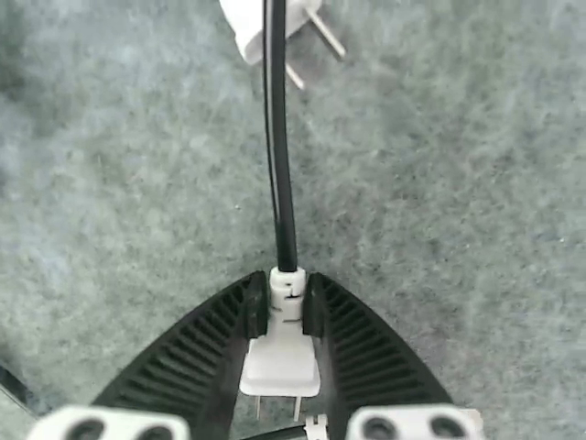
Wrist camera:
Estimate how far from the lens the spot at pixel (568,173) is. 5.2 inches
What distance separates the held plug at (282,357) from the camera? 4.9 inches
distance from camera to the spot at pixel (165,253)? 5.1 inches
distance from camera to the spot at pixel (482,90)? 4.9 inches
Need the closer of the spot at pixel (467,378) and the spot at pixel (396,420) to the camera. the spot at pixel (396,420)
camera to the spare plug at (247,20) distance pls 4.2 inches
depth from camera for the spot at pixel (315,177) 5.0 inches
